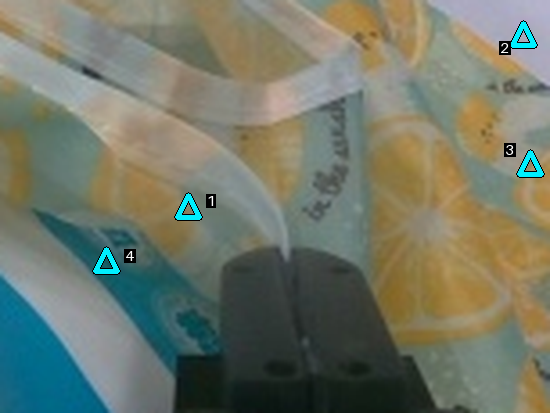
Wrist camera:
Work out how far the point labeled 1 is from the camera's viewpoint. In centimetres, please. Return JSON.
{"answer_cm": 12.8}
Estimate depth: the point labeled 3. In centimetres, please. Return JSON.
{"answer_cm": 29.6}
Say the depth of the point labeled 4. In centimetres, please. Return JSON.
{"answer_cm": 13.0}
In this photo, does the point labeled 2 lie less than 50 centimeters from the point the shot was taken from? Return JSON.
{"answer": true}
